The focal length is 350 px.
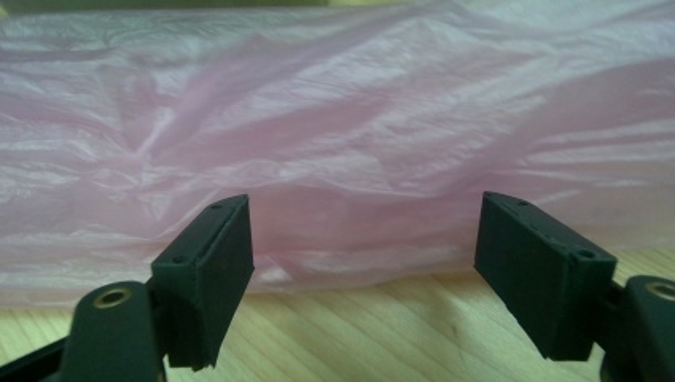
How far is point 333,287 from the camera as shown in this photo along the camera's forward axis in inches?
4.51

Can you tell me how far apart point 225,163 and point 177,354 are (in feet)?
0.186

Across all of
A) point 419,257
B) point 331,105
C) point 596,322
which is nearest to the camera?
point 596,322

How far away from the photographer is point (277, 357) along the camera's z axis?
107 millimetres

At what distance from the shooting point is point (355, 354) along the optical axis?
10.8 cm

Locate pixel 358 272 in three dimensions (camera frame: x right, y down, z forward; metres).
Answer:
(0.006, 0.023, 0.097)

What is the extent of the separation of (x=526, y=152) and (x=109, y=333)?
11.5cm

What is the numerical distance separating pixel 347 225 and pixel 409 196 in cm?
2.0

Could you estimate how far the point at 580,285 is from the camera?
0.065 metres

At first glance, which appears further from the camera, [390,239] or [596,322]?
[390,239]

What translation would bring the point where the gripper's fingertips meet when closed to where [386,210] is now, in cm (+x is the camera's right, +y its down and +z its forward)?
(0.5, -0.3, -1.4)

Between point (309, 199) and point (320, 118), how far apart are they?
0.031 metres

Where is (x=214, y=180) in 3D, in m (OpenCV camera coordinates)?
(-0.036, -0.003, 0.102)

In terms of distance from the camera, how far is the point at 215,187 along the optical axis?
101 millimetres

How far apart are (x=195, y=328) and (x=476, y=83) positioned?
11.8 cm

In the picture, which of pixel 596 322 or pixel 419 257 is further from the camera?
pixel 419 257

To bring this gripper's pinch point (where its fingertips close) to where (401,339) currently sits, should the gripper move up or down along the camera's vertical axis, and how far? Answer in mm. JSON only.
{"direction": "down", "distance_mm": 39}

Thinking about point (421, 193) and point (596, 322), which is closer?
point (596, 322)

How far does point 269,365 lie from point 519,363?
0.077m

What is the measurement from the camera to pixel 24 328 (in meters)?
0.103

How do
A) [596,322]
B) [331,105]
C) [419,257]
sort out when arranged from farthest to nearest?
[331,105] > [419,257] > [596,322]

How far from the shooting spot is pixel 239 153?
0.106 meters

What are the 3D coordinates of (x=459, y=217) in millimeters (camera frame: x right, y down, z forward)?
(35, 7, 98)

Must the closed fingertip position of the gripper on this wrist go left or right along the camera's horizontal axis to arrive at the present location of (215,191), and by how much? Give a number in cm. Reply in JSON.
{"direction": "left", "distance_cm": 4.4}

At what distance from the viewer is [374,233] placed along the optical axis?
0.318ft

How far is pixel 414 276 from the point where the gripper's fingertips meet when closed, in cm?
2.9

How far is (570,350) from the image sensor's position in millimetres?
67
